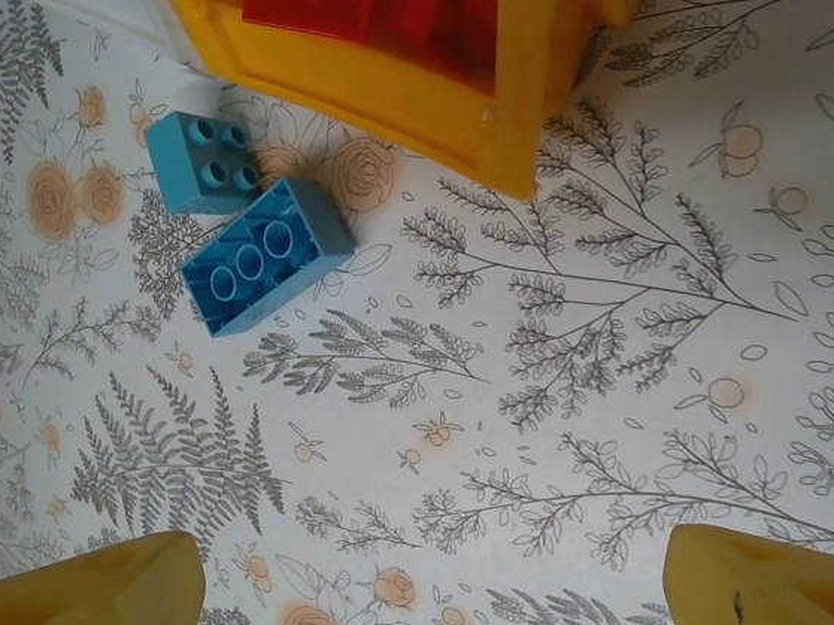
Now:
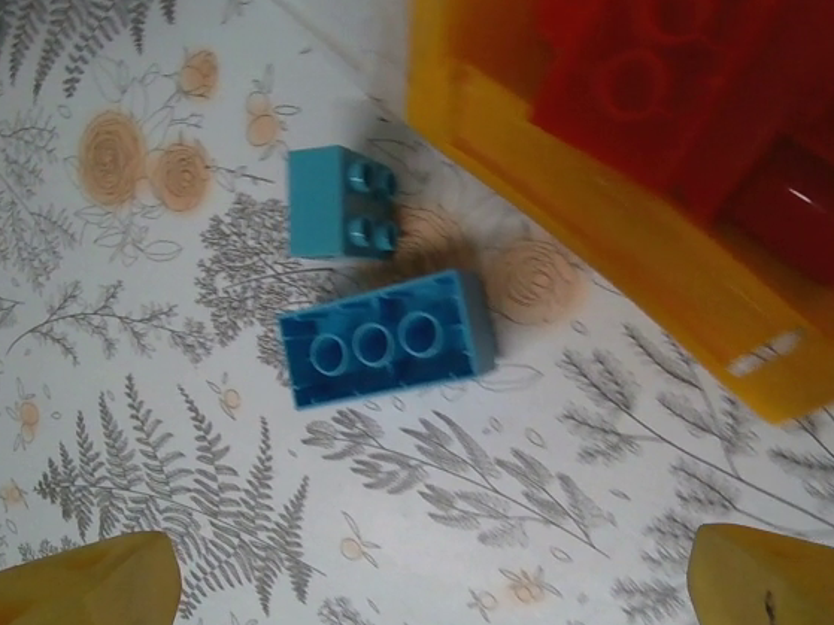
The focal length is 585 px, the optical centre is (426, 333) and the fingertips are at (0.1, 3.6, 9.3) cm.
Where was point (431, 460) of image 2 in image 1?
[337, 352]
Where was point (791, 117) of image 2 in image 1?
out of view
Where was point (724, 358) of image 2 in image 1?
[472, 162]
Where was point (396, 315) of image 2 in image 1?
[260, 232]
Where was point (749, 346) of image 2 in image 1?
[476, 141]
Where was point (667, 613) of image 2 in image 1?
[545, 413]
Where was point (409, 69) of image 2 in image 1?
[182, 24]
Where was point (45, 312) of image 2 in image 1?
[40, 345]
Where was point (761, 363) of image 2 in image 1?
[487, 148]
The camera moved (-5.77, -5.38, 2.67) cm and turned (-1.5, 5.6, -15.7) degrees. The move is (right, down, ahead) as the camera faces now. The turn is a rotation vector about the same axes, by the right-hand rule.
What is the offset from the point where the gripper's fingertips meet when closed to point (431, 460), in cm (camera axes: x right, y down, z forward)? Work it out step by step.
In image 1: (337, 352)
Lens distortion: small
Without the rotation = (337, 352) rotated by (1.5, -5.6, 15.7) degrees = (278, 304)
Shift in y = 304 - 460 = -156 px
Pixels from centre = 304 - 333 = -29 px
Depth = (focal length × move down - pixels from centre × move ahead) / shift = (585 × (-5.38) - (-29) × 2.67) / (-156) = (-3147.3 - (-77.43)) / (-156) = -3069.87 / (-156) = 19.7 cm
Right of the camera = (x - centre x) × depth / focal length = (431 - 426) × 19.7 / 585 = 0.2 cm
Down from the camera = (y - centre y) × depth / focal length = (460 - 333) × 19.7 / 585 = 4.3 cm
From the fingertips = (right, down, depth) - fingertips = (0.2, 4.3, 19.7) - (0.1, 3.6, 9.3) = (0.1, 0.7, 10.4) cm
Between the fingers? no
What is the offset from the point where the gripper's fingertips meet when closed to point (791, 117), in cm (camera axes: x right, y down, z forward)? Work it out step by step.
In image 1: out of view, so can't triangulate
Estimated depth ≈ 11.7 cm
Right of the camera = (x - centre x) × depth / focal length = (791 - 426) × 11.7 / 585 = 7.3 cm
Down from the camera = (y - centre y) × depth / focal length = (117 - 333) × 11.7 / 585 = -4.3 cm
From the fingertips = (right, down, depth) - fingertips = (7.3, -4.3, 11.7) - (0.1, 3.6, 9.3) = (7.2, -7.9, 2.4) cm
Between the fingers? no
